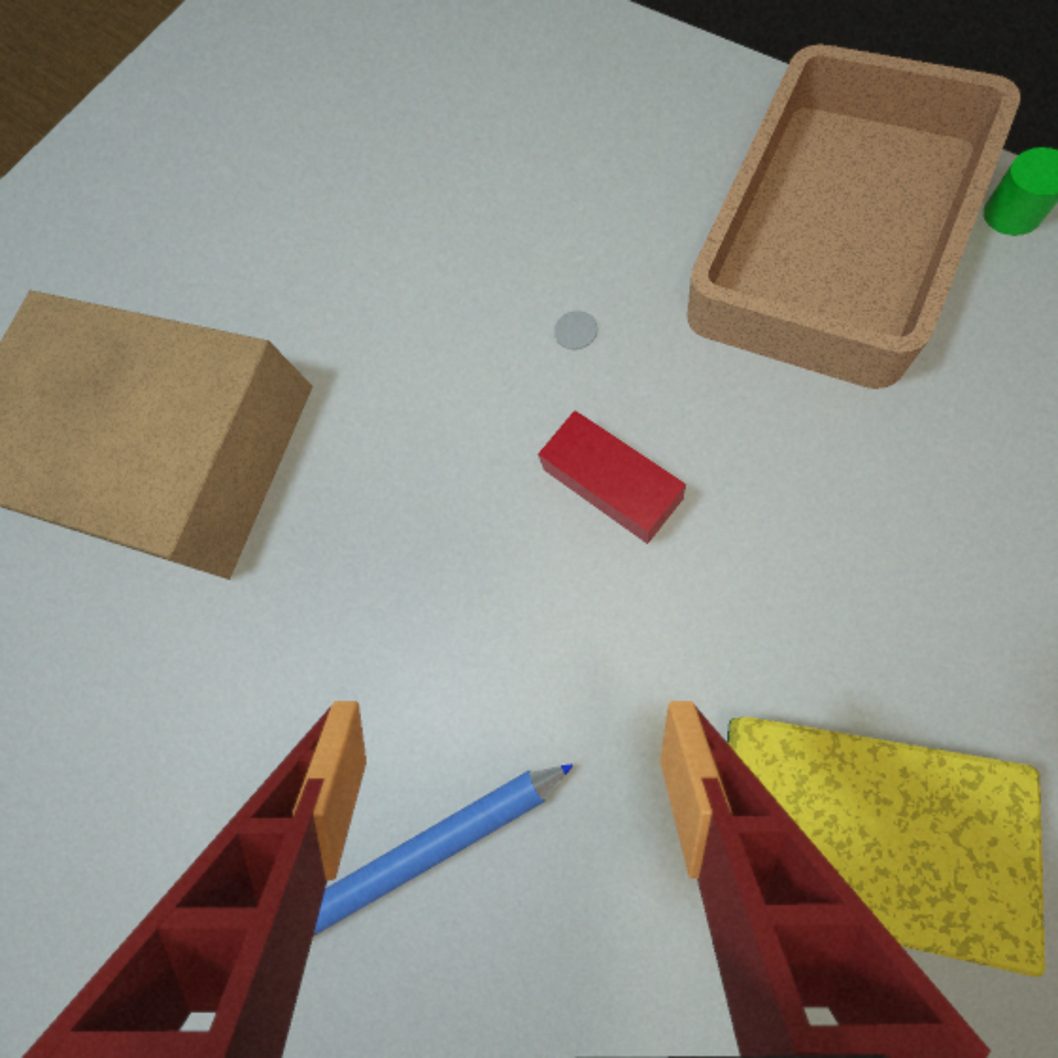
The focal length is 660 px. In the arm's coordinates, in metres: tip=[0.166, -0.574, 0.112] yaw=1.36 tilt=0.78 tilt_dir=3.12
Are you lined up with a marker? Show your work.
Marker: at (437, 843)
Spot straight below the gripper: (574, 730)
Gap right in the picture ~ -0.060 m
Gap up in the picture ~ -0.046 m
Picture right, in the arm's axes = (cos(yaw), sin(yaw)) = (cos(1.36), sin(1.36)) = (0.209, 0.978)
Picture up, in the arm's axes = (-sin(yaw), cos(yaw)) = (-0.978, 0.209)
Move = gap right * picture right + gap up * picture up = -0.060 * (0.209, 0.978) + (-0.046) * (-0.978, 0.209) = (0.032, -0.068) m
New position = tip + move = (0.166, -0.574) + (0.032, -0.068) = (0.198, -0.642) m
Length of the move = sqrt(0.032**2 + (-0.068)**2) = 0.075 m
Lined up (within 0.02 m)? 0.075 >= 0.02, so no
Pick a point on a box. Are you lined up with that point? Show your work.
Box: at (142, 427)
Spot straight below the gripper: (574, 730)
Gap right in the picture ~ -0.213 m
Gap up in the picture ~ 0.149 m
Picture right, in the arm's axes = (cos(yaw), sin(yaw)) = (cos(1.36), sin(1.36)) = (0.209, 0.978)
Picture up, in the arm's axes = (-sin(yaw), cos(yaw)) = (-0.978, 0.209)
Move = gap right * picture right + gap up * picture up = -0.213 * (0.209, 0.978) + 0.149 * (-0.978, 0.209) = (-0.190, -0.177) m
New position = tip + move = (0.166, -0.574) + (-0.190, -0.177) = (-0.024, -0.751) m
Length of the move = sqrt((-0.190)**2 + (-0.177)**2) = 0.260 m
Lined up (within 0.02 m)? 0.260 >= 0.02, so no
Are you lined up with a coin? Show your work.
Coin: at (575, 329)
Spot straight below the gripper: (574, 730)
Gap right in the picture ~ 0.005 m
Gap up in the picture ~ 0.215 m
Picture right, in the arm's axes = (cos(yaw), sin(yaw)) = (cos(1.36), sin(1.36)) = (0.209, 0.978)
Picture up, in the arm's axes = (-sin(yaw), cos(yaw)) = (-0.978, 0.209)
Move = gap right * picture right + gap up * picture up = 0.005 * (0.209, 0.978) + 0.215 * (-0.978, 0.209) = (-0.209, 0.050) m
New position = tip + move = (0.166, -0.574) + (-0.209, 0.050) = (-0.043, -0.524) m
Length of the move = sqrt((-0.209)**2 + 0.050**2) = 0.215 m
Lined up (within 0.02 m)? 0.215 >= 0.02, so no
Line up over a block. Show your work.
Block: at (613, 477)
Spot straight below the gripper: (574, 730)
Gap right in the picture ~ 0.024 m
Gap up in the picture ~ 0.118 m
Picture right, in the arm's axes = (cos(yaw), sin(yaw)) = (cos(1.36), sin(1.36)) = (0.209, 0.978)
Picture up, in the arm's axes = (-sin(yaw), cos(yaw)) = (-0.978, 0.209)
Move = gap right * picture right + gap up * picture up = 0.024 * (0.209, 0.978) + 0.118 * (-0.978, 0.209) = (-0.110, 0.048) m
New position = tip + move = (0.166, -0.574) + (-0.110, 0.048) = (0.056, -0.526) m
Length of the move = sqrt((-0.110)**2 + 0.048**2) = 0.120 m
Lined up already (within 0.02 m)? 0.120 >= 0.02, so no
